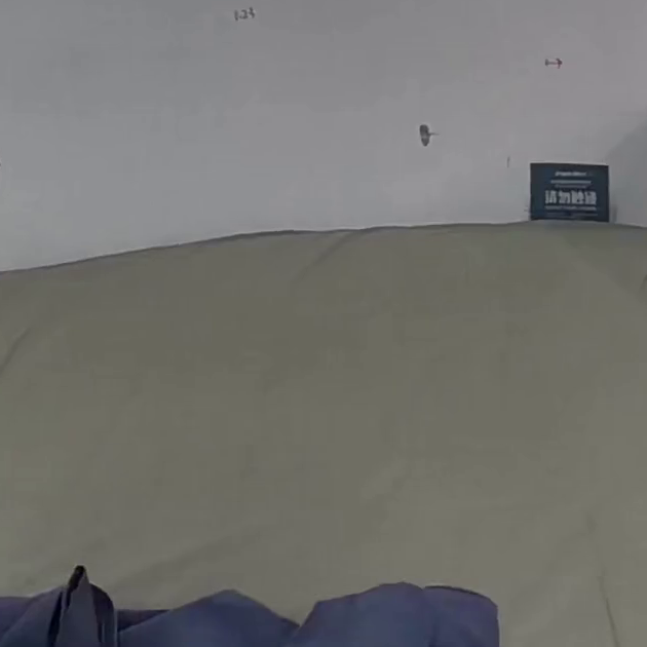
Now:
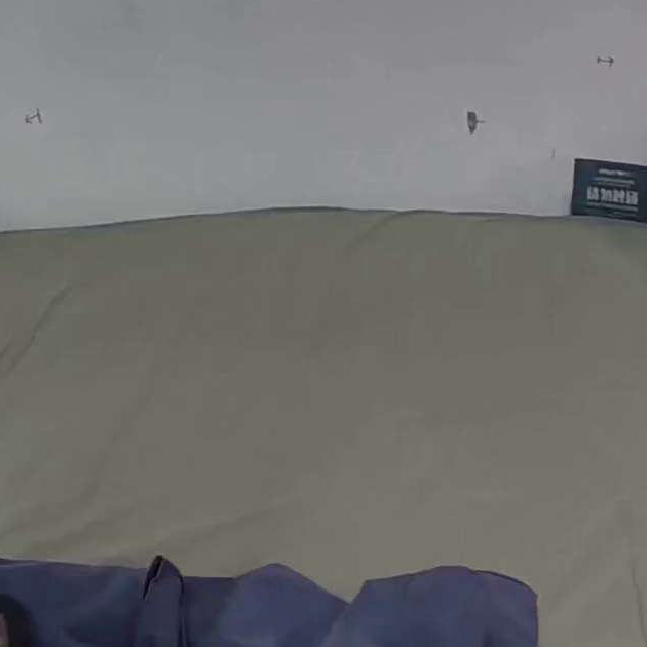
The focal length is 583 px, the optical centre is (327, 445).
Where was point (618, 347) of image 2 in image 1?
[579, 348]
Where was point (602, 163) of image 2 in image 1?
[558, 166]
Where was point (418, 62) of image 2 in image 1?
[367, 79]
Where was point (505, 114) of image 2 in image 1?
[457, 125]
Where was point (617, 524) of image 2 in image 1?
[582, 527]
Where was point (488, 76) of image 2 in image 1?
[437, 88]
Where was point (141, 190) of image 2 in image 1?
[102, 226]
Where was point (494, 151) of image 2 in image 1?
[449, 163]
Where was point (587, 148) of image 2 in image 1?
[543, 152]
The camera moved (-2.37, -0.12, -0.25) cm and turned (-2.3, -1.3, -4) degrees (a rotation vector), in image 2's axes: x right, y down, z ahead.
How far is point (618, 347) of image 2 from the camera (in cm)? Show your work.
Match in image 1: (579, 348)
Lens distortion: too large to triangulate
Depth by eye ≈ 58.0 cm
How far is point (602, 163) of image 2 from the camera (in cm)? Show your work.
Match in image 1: (558, 166)
Lens distortion: too large to triangulate
Depth by eye ≈ 102.7 cm
